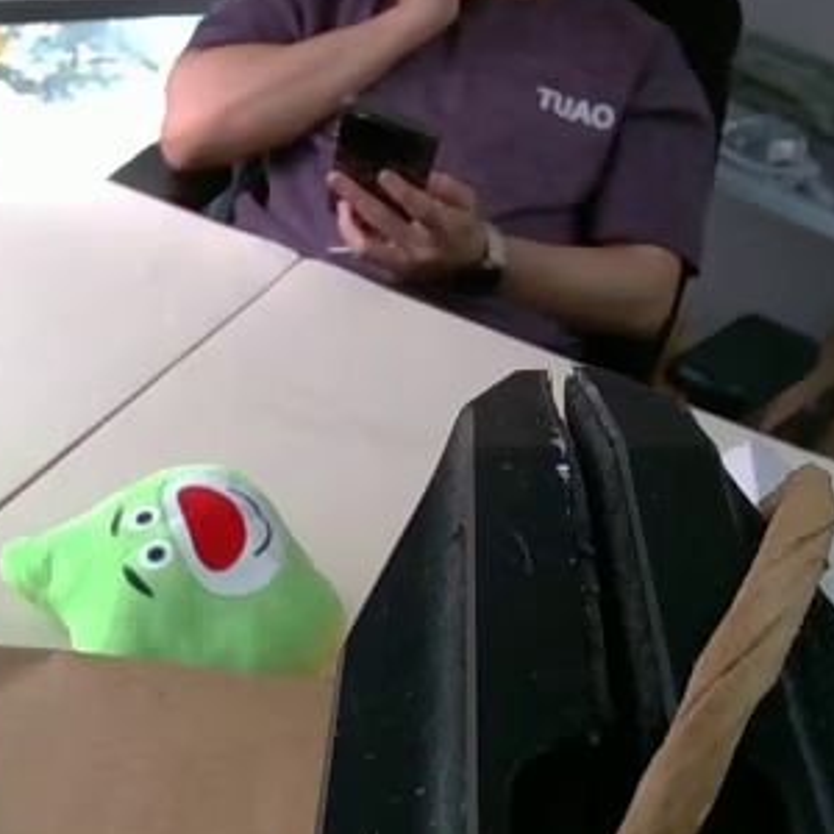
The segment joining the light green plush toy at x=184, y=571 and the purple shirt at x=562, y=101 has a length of 82 cm.
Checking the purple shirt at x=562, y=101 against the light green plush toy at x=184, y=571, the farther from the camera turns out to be the purple shirt.
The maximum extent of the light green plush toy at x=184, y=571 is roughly 10 cm.
